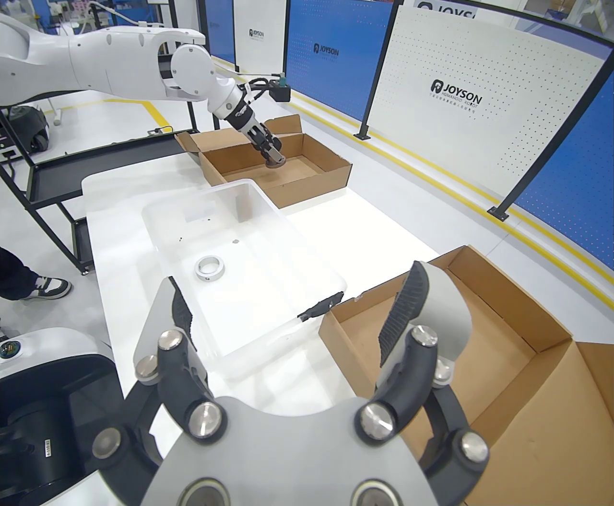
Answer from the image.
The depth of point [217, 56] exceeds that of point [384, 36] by 189 cm.
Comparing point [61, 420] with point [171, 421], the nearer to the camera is point [171, 421].
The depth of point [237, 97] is 46 cm.
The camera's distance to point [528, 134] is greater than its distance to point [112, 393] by 83 cm.
